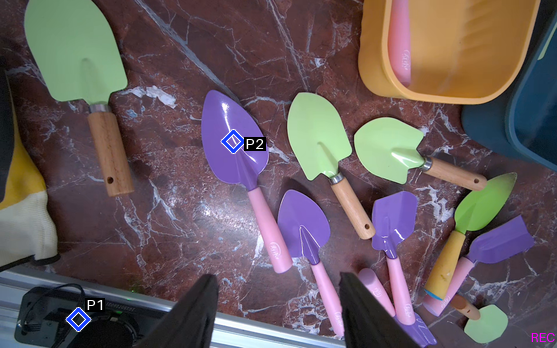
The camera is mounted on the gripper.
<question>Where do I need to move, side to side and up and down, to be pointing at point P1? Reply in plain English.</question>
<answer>The offset is 243 mm left and 169 mm down.</answer>
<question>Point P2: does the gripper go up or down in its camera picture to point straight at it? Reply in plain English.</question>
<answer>Shift up, then it points at point P2.</answer>
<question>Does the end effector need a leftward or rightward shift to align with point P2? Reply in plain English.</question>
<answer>For point P2, it's left.</answer>
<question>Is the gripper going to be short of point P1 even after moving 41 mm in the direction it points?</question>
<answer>Yep.</answer>
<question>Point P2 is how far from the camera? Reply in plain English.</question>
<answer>About 228 mm.</answer>
